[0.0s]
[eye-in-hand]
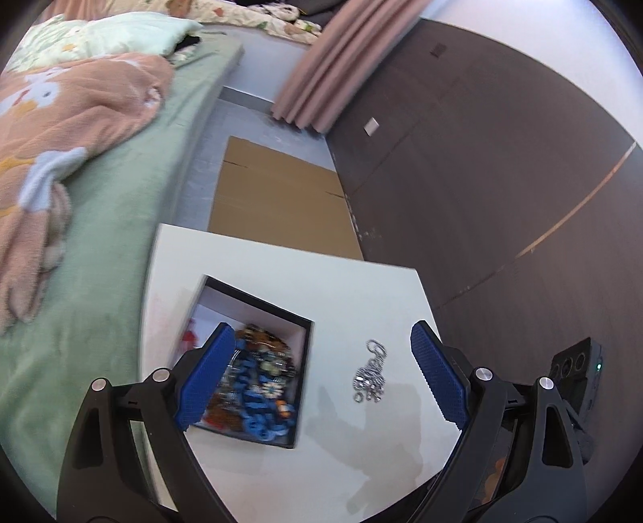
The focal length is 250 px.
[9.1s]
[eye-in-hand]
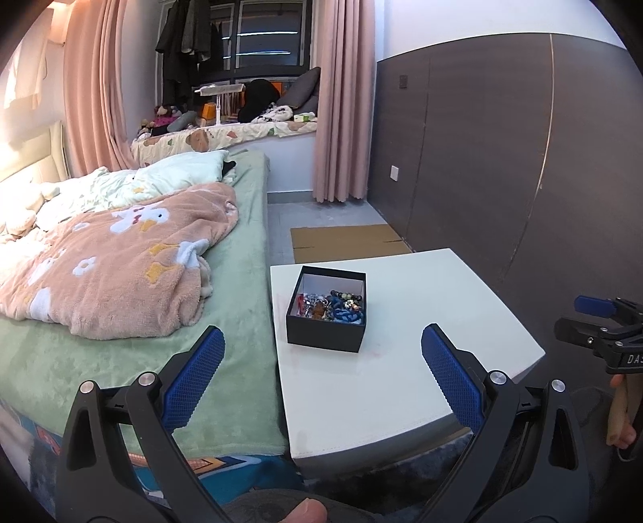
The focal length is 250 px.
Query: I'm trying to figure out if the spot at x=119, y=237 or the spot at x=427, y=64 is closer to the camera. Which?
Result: the spot at x=119, y=237
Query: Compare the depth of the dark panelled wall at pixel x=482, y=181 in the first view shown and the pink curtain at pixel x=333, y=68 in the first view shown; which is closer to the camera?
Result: the dark panelled wall
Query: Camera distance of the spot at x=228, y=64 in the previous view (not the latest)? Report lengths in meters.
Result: about 0.70 m
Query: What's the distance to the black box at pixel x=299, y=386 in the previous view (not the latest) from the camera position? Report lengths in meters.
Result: about 0.18 m
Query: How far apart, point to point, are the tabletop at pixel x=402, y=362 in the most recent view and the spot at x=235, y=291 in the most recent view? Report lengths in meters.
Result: about 0.31 m
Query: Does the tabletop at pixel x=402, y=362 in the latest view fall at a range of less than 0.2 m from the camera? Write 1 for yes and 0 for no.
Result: 0
